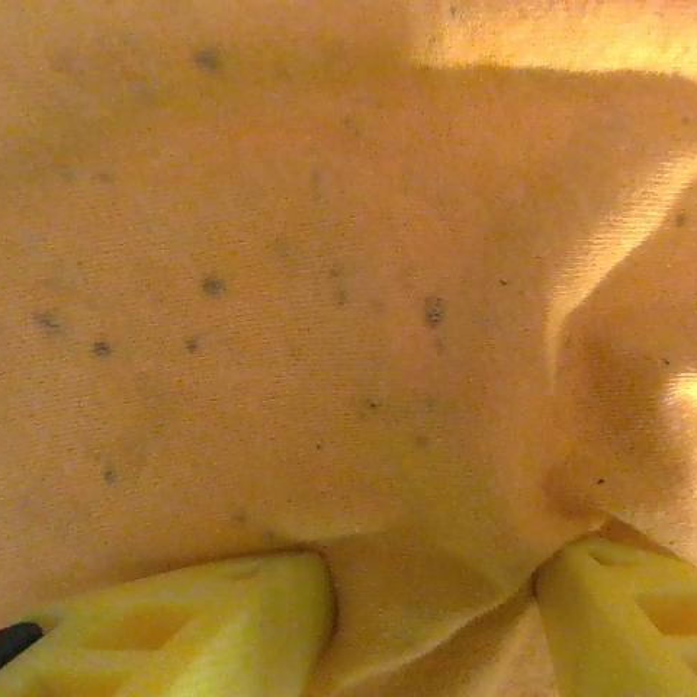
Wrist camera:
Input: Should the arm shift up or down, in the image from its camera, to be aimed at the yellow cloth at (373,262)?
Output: up
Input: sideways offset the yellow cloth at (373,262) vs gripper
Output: left: 0.005 m
